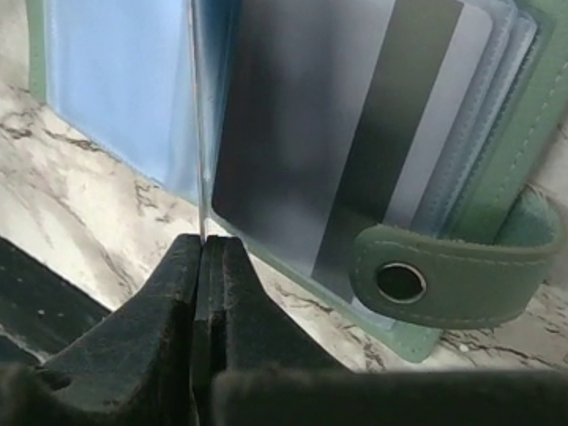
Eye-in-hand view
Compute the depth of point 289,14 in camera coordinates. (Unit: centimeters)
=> 15.0 centimeters
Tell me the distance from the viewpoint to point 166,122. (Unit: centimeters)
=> 19.3 centimeters
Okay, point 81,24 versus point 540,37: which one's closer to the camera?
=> Point 540,37
